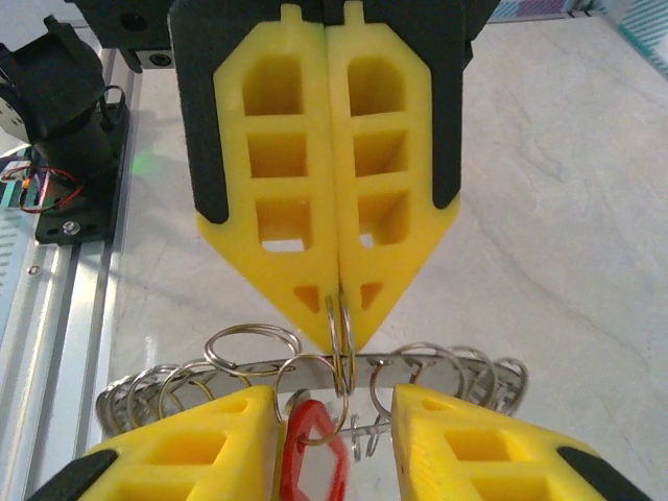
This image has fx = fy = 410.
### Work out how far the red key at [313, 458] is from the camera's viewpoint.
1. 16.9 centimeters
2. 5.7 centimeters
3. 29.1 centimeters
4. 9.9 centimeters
3

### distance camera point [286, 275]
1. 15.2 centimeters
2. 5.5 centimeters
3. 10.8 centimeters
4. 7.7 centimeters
4

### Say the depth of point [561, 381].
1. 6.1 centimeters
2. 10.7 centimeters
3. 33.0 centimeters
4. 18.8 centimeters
3

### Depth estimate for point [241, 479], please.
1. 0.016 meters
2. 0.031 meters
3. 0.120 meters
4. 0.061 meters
4

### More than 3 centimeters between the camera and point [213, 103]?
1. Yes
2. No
1

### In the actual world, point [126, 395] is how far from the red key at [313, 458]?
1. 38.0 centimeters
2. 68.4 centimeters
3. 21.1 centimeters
3

